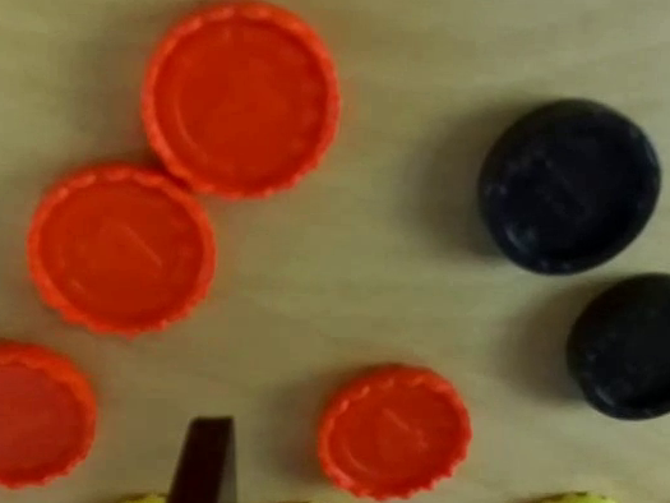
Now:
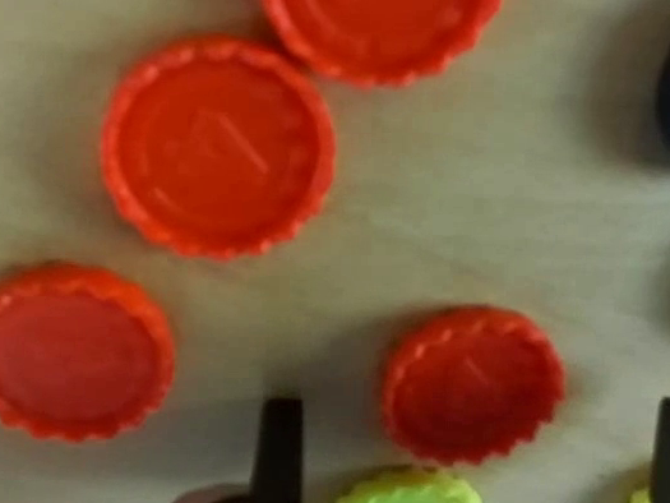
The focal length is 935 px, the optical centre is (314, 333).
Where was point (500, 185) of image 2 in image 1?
[359, 272]
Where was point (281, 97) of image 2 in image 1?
[168, 208]
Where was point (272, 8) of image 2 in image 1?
[156, 142]
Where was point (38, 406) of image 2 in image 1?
out of view
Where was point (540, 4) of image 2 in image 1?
[373, 133]
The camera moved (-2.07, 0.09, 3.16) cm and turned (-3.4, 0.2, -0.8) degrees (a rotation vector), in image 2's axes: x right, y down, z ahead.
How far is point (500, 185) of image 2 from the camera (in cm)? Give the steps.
In image 1: (359, 272)
Lens distortion: small
With the camera's turn undone = (359, 272) rotated by (3.4, -0.2, 0.8) degrees = (357, 217)
Disparity in x = 357 - 500 = -143 px
Pixels from centre = 357 - 314 = 43 px
Depth = (focal length · move right - pixels from centre · move ahead) / disparity = (935 · (-2.07) - 43 · 3.16) / (-143) = (-1935.45 - 135.88) / (-143) = -2071.33 / (-143) = 14.5 cm
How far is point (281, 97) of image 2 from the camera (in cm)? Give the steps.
In image 1: (168, 208)
Lens distortion: small
With the camera's turn undone = (168, 208) rotated by (3.4, -0.2, 0.8) degrees = (165, 149)
Disparity in x = 165 - 281 = -116 px
Pixels from centre = 165 - 314 = -149 px
Depth = (focal length · move right - pixels from centre · move ahead) / disparity = (935 · (-2.07) - (-149) · 3.16) / (-116) = (-1935.45 - (-470.84)) / (-116) = -1464.61 / (-116) = 12.6 cm
